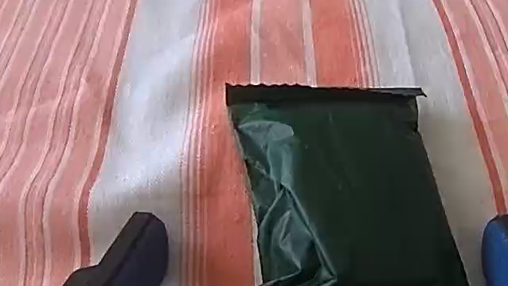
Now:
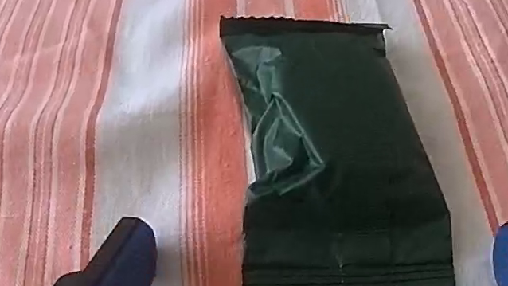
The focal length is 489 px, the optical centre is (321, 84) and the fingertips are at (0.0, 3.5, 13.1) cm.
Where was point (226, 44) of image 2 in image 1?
[233, 114]
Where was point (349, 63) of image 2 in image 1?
[372, 143]
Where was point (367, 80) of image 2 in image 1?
[393, 163]
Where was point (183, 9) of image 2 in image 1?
[191, 63]
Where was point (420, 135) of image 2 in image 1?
[451, 228]
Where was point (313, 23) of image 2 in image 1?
[333, 90]
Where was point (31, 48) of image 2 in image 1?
[26, 103]
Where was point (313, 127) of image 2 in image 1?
[326, 226]
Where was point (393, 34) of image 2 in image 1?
[427, 99]
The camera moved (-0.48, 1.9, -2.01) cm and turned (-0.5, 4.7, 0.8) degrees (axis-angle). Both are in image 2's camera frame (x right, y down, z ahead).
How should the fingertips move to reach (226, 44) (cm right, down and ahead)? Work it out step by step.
Same point in image 1: (233, 114)
Lens distortion: small
Without the rotation = (233, 114) rotated by (0.5, -4.7, -0.8) degrees = (191, 112)
Parallax in y = 112 − 44 = 68 px
Pixels from centre = 112 − 84 = 28 px
Depth = (focal length × move down − pixels from centre × move ahead) ÷ parallax = (489 × 1.9 − 28 × (-2.01)) ÷ 68 = (929.1 − (-56.28)) ÷ 68 = 985.38 ÷ 68 = 14.5 cm
Right of the camera = (x − centre x) × depth ÷ focal length = (226 − 321) × 14.5 ÷ 489 = -2.8 cm
Down from the camera = (y − centre y) × depth ÷ focal length = (44 − 84) × 14.5 ÷ 489 = -1.2 cm
Offset = (right, down, depth) − fingertips = (-2.8, -1.2, 14.5) − (0.0, 3.5, 13.1) = (-2.8, -4.7, 1.4) cm
Would closing now pinch that exact spot? no
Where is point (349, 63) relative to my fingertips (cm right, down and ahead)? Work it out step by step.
Same point in image 1: (372, 143)
Lens distortion: small
Without the rotation = (372, 143) rotated by (0.5, -4.7, -0.8) degrees = (332, 138)
Parallax in y = 138 − 63 = 75 px
Pixels from centre = 138 − 84 = 54 px
Depth = (focal length × move down − pixels from centre × move ahead) ÷ parallax = (489 × 1.9 − 54 × (-2.01)) ÷ 75 = (929.1 − (-108.54)) ÷ 75 = 1037.64 ÷ 75 = 13.8 cm
Right of the camera = (x − centre x) × depth ÷ focal length = (349 − 321) × 13.8 ÷ 489 = 0.8 cm
Down from the camera = (y − centre y) × depth ÷ focal length = (63 − 84) × 13.8 ÷ 489 = -0.6 cm
Offset = (right, down, depth) − fingertips = (0.8, -0.6, 13.8) − (0.0, 3.5, 13.1) = (0.8, -4.1, 0.7) cm
Would closing now pinch that exact spot? no
